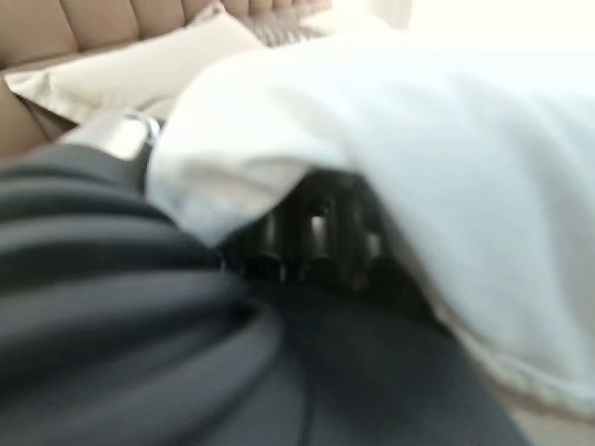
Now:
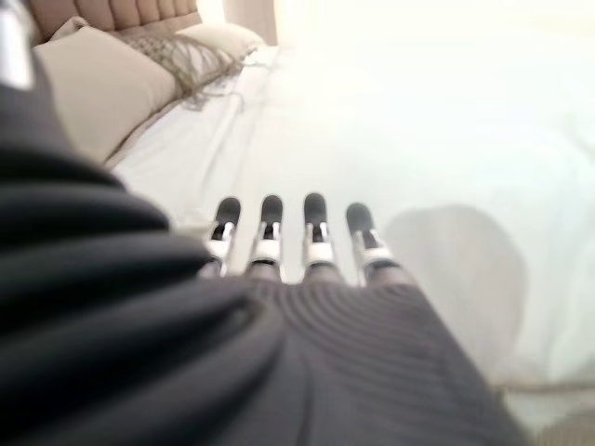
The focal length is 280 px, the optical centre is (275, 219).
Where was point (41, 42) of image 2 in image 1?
[182, 24]
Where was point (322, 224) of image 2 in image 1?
moved
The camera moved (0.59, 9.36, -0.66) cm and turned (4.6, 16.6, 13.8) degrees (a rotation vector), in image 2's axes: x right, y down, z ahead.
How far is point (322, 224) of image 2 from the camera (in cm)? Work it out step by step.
In image 1: it moved, so can't triangulate
Depth by eye ≈ 12.1 cm
